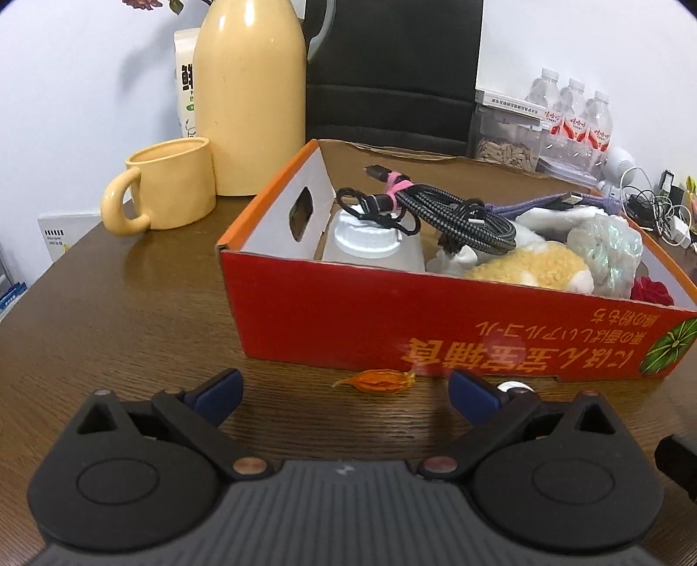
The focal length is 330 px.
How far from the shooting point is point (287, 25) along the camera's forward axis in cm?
26.7

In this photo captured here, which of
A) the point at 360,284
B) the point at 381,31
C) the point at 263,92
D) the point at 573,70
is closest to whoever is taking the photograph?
the point at 360,284

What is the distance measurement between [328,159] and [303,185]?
0.09 metres

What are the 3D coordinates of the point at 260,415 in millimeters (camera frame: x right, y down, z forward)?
(-43, 61, 149)

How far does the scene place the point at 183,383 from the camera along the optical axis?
15.9cm

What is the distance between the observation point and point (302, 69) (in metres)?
0.31

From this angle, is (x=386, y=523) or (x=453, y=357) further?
(x=453, y=357)

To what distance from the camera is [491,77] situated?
446 millimetres

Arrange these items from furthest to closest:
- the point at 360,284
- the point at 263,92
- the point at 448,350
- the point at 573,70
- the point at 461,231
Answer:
the point at 573,70
the point at 263,92
the point at 461,231
the point at 448,350
the point at 360,284

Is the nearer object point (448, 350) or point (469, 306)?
point (469, 306)

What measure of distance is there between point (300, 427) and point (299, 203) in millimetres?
158

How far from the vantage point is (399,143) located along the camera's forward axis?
1.448 feet

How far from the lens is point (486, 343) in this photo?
0.15m

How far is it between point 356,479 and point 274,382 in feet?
0.39

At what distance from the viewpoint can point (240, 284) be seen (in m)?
0.14

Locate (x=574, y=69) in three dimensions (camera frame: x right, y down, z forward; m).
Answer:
(0.431, -0.419, 0.391)

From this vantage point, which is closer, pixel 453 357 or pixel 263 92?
pixel 453 357

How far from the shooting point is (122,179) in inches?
9.24

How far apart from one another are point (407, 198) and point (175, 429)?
168 millimetres

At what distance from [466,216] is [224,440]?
16.8 cm

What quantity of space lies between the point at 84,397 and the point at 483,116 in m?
0.54

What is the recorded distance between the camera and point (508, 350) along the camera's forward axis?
0.486 ft

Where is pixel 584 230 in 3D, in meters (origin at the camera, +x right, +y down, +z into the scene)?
(0.159, -0.040, 0.172)
